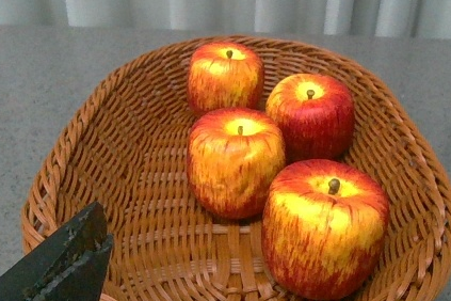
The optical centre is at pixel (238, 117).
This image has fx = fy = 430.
Relative to the camera, where is the apple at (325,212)? Axes are x right, y up, z forward; units are m.
=> 0.041, -0.045, 0.202
